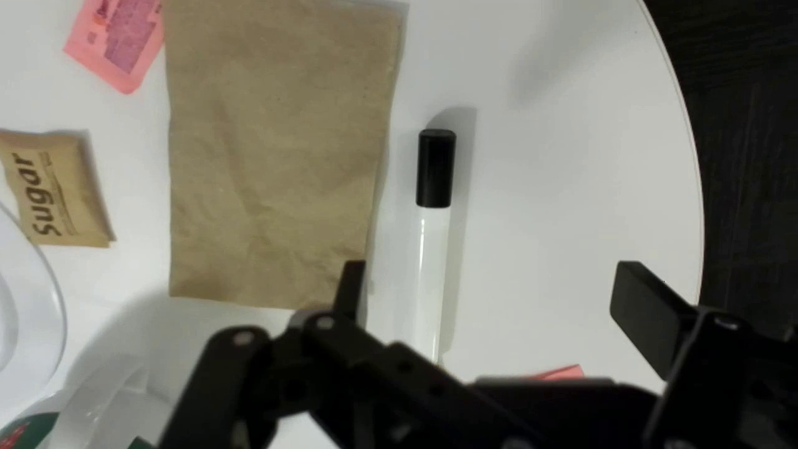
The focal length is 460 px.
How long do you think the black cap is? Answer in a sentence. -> The span of the black cap along its longest direction is 3.7 centimetres.
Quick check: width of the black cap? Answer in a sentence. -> The black cap is roughly 1.7 centimetres across.
